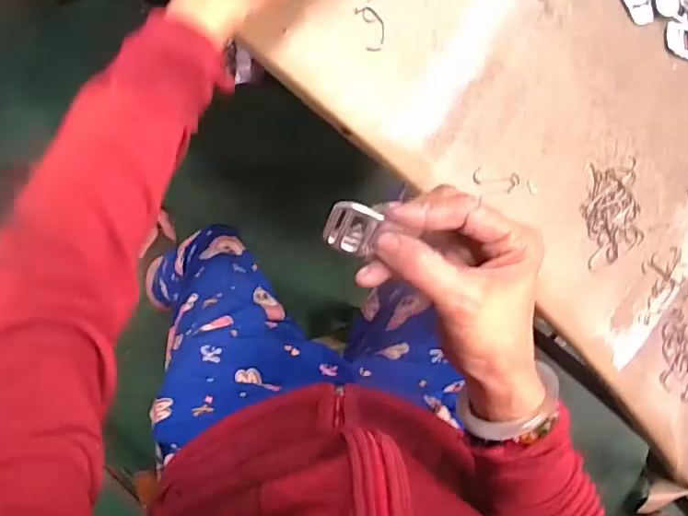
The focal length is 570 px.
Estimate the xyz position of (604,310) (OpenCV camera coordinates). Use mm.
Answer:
(220, 47, 436)

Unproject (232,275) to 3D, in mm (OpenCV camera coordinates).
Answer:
(-141, 23, 710)

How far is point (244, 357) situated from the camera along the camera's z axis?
1.864 feet

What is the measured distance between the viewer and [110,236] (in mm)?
301

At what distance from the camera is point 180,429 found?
51.2 cm

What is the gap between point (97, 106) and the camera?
0.291m

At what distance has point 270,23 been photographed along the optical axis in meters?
0.407

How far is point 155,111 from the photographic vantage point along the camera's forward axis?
0.304 m

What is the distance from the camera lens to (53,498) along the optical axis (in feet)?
0.617

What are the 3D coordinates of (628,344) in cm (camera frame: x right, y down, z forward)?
(24.9, 7.7, 43.9)

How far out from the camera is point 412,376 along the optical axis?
1.880ft

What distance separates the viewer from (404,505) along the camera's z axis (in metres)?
0.293
